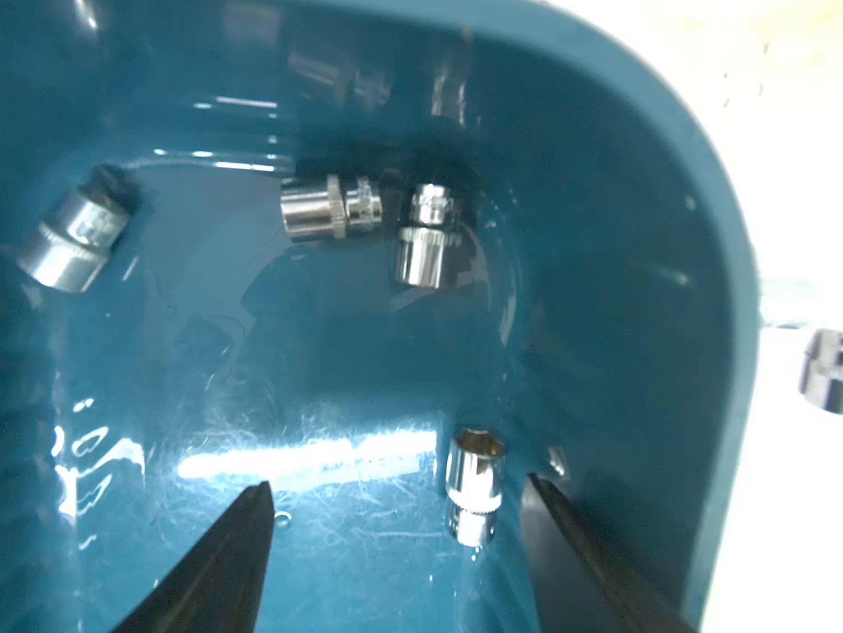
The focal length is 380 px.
[request] how far is the chrome socket at (x=475, y=452) off the gripper centerline, left or right, in millimetres? Positive means right.
[reply] 24
[request] Work out how far the chrome socket at (x=475, y=452) is from the camera's viewpoint. [millimetres]
[reply] 114
